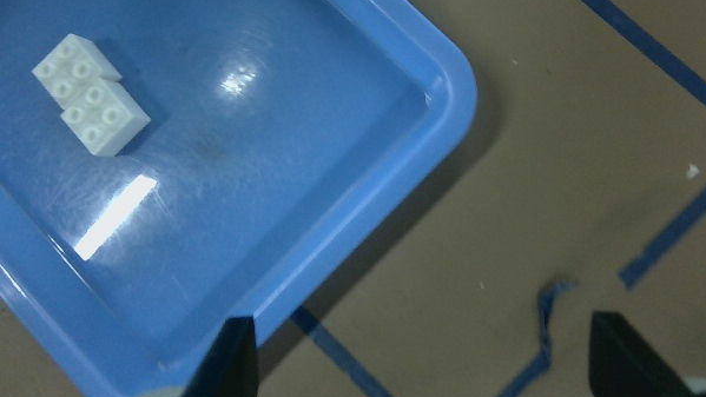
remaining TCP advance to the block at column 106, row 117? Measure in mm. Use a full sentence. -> Projected onto the approach axis, the distance from the fingertips to the block at column 106, row 117 comes to 151 mm.
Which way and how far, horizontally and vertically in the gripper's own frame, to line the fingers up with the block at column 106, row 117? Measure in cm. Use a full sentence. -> To center the block at column 106, row 117 on the tool axis, the gripper moves 16.4 cm to the left and 4.8 cm up.
